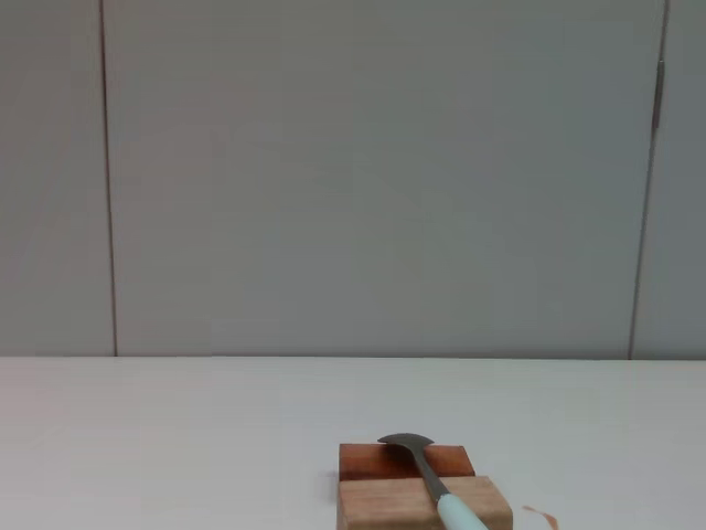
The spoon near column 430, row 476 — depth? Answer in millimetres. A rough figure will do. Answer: 256 millimeters
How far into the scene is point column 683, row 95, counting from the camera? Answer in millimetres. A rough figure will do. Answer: 488 millimeters
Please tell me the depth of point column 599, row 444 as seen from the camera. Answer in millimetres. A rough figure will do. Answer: 369 millimeters
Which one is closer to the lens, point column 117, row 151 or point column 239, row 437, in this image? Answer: point column 239, row 437
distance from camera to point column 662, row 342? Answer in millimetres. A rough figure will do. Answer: 528 millimeters
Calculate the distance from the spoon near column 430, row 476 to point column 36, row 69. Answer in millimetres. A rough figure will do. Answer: 387 millimeters
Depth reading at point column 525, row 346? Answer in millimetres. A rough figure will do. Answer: 524 millimeters
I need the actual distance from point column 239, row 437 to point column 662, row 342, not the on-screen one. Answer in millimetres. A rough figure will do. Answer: 344 millimeters
